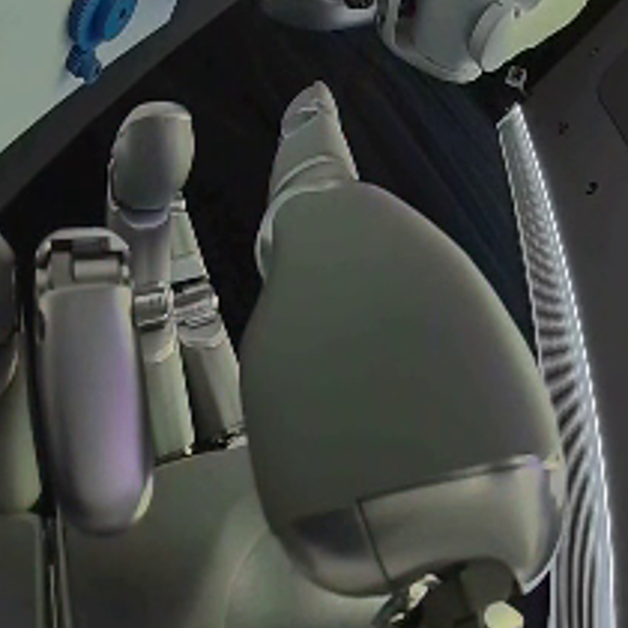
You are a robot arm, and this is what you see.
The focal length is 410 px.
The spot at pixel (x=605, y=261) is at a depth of 1.66 m.
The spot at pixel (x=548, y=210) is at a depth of 2.06 m.
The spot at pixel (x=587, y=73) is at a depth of 2.12 m.
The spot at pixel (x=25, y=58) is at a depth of 0.17 m.
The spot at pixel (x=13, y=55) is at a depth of 0.16 m.
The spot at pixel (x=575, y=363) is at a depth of 1.62 m.
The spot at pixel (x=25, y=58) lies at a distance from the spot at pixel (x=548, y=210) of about 2.43 m.
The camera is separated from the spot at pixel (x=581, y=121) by 2.06 m.
